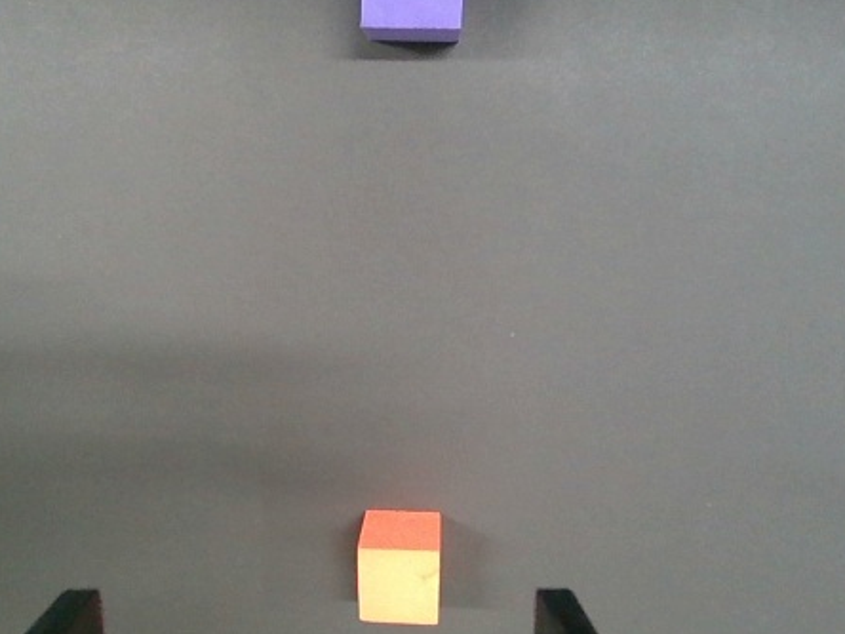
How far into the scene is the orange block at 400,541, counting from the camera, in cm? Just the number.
55.2

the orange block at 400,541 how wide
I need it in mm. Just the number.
59

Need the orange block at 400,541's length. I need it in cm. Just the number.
8.5

